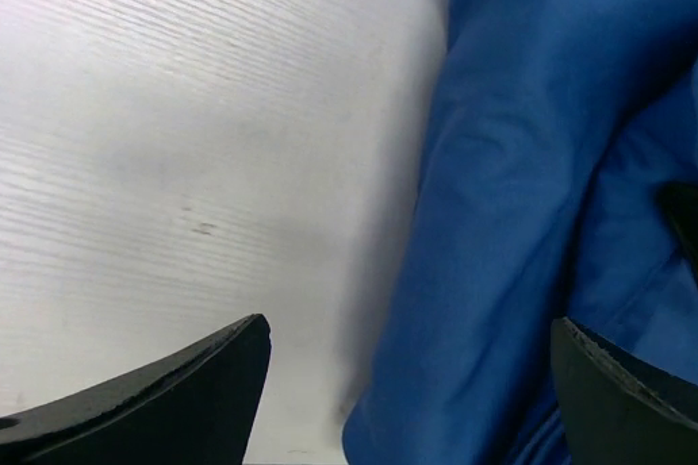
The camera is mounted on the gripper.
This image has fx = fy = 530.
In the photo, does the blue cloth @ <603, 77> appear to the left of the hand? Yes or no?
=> no
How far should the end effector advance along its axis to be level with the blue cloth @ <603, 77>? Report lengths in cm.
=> 12.9 centimetres
